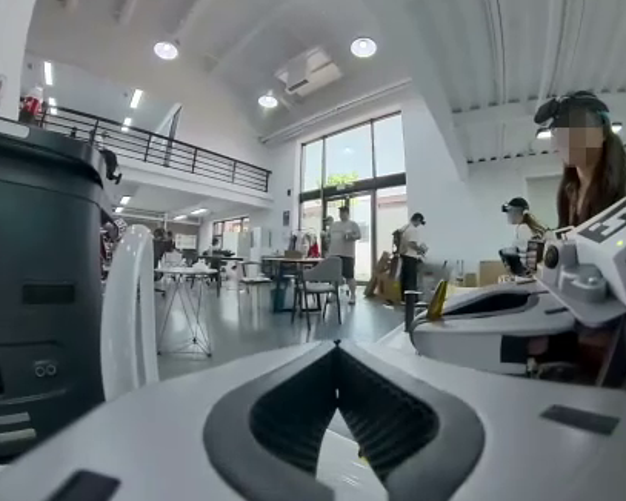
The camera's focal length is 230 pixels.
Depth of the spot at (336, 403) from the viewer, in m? 0.101 m from the camera.
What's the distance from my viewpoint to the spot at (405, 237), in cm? Maybe 388.9 cm.
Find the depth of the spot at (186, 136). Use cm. I'd say 484.2 cm.
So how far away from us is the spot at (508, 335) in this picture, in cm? Depth: 10.3 cm.
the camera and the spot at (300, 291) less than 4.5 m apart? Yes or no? Yes.
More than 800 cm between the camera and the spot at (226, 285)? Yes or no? No.
